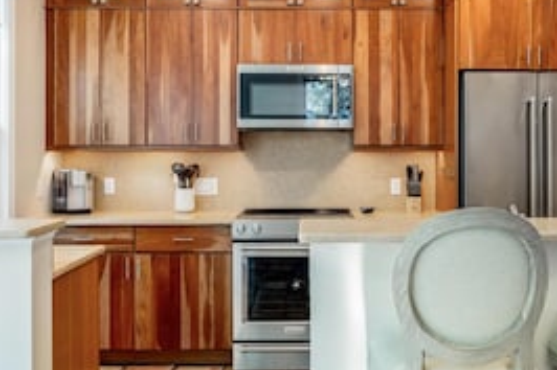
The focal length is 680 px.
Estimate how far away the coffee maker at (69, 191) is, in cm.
425.8
